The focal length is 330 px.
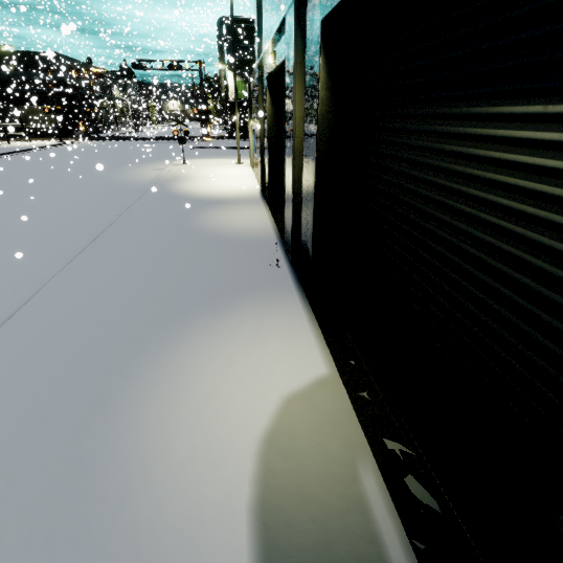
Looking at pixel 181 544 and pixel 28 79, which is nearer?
pixel 181 544

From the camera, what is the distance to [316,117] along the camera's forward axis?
5.27 metres

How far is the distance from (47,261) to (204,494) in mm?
7797

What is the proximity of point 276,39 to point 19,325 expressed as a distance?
8297 millimetres

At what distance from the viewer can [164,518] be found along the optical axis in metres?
2.93

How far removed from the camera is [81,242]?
28.8ft

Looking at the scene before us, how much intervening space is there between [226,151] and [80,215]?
78.2 feet

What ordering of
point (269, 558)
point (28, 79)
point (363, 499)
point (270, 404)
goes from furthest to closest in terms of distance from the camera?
1. point (28, 79)
2. point (270, 404)
3. point (363, 499)
4. point (269, 558)

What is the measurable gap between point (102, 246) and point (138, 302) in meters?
3.50

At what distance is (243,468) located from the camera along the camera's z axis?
3.32m

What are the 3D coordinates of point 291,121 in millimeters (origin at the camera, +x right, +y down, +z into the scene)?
(186, -3104, 6320)

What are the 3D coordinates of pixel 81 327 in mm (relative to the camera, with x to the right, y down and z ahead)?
(-3193, 712, 5419)

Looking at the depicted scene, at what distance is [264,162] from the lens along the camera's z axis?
1401 cm

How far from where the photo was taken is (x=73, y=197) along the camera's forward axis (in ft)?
48.4

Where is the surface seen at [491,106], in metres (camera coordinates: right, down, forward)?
(1.40, -1.17, 2.15)

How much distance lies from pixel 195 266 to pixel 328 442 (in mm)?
5029

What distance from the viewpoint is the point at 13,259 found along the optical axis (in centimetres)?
855

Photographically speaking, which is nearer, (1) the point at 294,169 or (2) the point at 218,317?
(2) the point at 218,317

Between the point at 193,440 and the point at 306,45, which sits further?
the point at 306,45

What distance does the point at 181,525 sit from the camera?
2.89 meters

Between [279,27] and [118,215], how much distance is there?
7.60m

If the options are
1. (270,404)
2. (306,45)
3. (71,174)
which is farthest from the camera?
(71,174)

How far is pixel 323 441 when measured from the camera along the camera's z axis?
11.7ft
